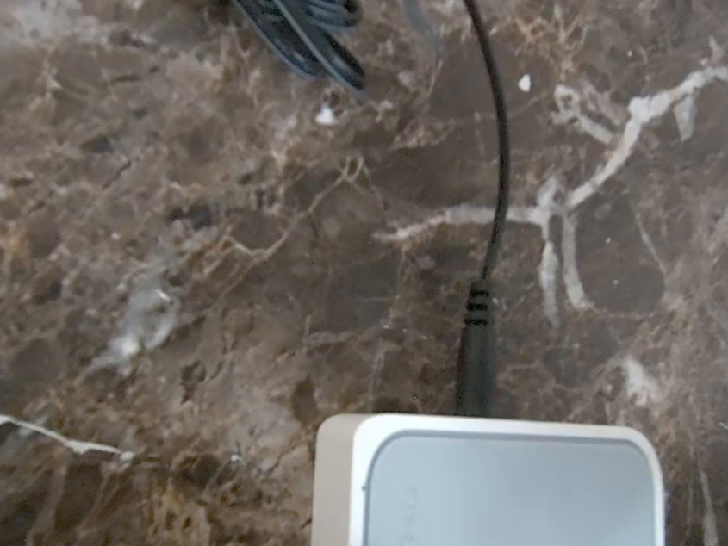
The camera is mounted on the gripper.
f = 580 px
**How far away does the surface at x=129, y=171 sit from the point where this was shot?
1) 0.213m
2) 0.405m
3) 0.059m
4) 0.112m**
4

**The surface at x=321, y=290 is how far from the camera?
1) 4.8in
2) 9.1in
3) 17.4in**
1

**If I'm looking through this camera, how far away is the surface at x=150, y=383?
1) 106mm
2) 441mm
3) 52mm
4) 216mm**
1

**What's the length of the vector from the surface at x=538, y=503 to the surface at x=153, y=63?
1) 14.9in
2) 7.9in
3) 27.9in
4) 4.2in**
4

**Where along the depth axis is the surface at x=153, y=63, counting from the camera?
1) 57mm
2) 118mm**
2

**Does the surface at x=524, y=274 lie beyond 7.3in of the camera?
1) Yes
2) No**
2

